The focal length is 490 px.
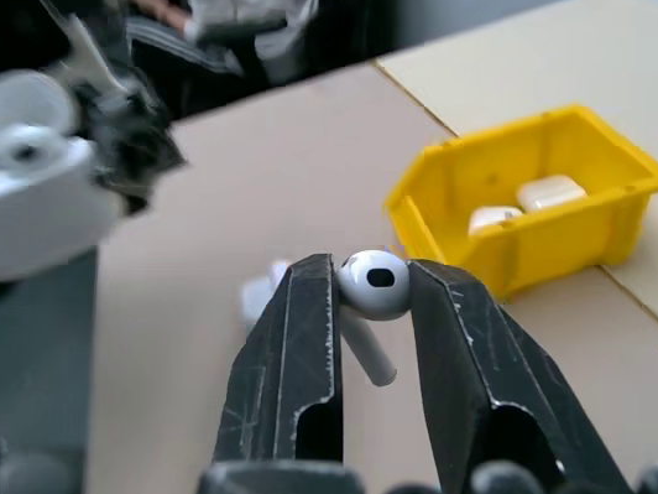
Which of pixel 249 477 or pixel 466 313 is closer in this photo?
pixel 249 477

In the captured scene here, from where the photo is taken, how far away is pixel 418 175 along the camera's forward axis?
1.254 ft

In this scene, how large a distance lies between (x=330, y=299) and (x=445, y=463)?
29 millimetres

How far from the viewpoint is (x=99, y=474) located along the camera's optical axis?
0.308m

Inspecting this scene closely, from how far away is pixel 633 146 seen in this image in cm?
33.7

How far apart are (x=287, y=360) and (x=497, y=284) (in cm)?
29.7

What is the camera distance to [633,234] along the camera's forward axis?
33.3 centimetres

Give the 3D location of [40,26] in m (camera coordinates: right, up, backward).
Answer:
(-0.111, 0.085, -0.188)

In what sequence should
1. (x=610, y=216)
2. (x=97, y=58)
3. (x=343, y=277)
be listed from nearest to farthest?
(x=343, y=277)
(x=97, y=58)
(x=610, y=216)

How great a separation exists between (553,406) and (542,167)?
38.7 cm

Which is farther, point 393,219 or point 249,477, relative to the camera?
point 393,219

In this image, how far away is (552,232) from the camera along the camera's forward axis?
312 mm

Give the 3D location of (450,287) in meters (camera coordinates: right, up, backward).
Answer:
(0.019, -0.006, -0.076)

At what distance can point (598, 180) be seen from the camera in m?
0.370

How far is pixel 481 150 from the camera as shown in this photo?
1.255ft

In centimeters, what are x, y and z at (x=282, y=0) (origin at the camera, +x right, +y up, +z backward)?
(-11.1, 59.1, -116.5)

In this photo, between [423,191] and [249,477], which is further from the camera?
[423,191]

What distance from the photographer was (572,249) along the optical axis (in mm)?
330

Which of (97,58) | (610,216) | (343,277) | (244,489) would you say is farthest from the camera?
(610,216)

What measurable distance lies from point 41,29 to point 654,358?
361mm

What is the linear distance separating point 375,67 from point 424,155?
37.2cm

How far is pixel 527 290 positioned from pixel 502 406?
30.9 centimetres

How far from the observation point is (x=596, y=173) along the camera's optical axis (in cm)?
37.1
